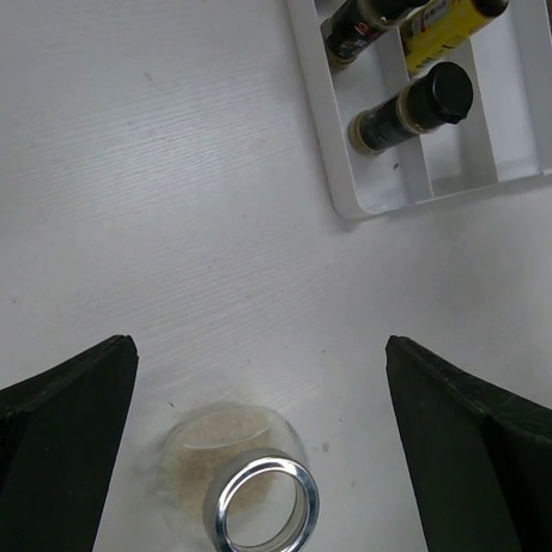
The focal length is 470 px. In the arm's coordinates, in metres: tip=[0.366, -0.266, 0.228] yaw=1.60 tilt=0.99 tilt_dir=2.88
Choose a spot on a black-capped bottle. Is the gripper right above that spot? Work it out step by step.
Black-capped bottle: pixel (438, 98)
Spot straight below the gripper: (155, 327)
Offset right in the image ≈ 0.168 m
Offset up in the image ≈ 0.153 m
Image right, in the arm's axes = (cos(yaw), sin(yaw)) = (cos(1.60), sin(1.60)) = (-0.029, 1.000)
Image up, in the arm's axes = (-sin(yaw), cos(yaw)) = (-1.000, -0.029)
Move = offset right · image right + offset up · image up = 0.168 · (-0.029, 1.000) + 0.153 · (-1.000, -0.029) = (-0.158, 0.164) m
New position = tip + move = (0.366, -0.266) + (-0.158, 0.164) = (0.208, -0.102) m
Length of the move = √((-0.158)² + 0.164²) = 0.228 m
Lined up (within 0.02 m)? 0.228 ≥ 0.02, so no
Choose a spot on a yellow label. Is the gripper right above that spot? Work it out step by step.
Yellow label: pixel (444, 23)
Spot straight below the gripper: (155, 327)
Offset right in the image ≈ 0.201 m
Offset up in the image ≈ 0.228 m
Image right, in the arm's axes = (cos(yaw), sin(yaw)) = (cos(1.60), sin(1.60)) = (-0.029, 1.000)
Image up, in the arm's axes = (-sin(yaw), cos(yaw)) = (-1.000, -0.029)
Move = offset right · image right + offset up · image up = 0.201 · (-0.029, 1.000) + 0.228 · (-1.000, -0.029) = (-0.234, 0.194) m
New position = tip + move = (0.366, -0.266) + (-0.234, 0.194) = (0.132, -0.072) m
Length of the move = √((-0.234)² + 0.194²) = 0.304 m
Lined up (within 0.02 m)? 0.304 ≥ 0.02, so no
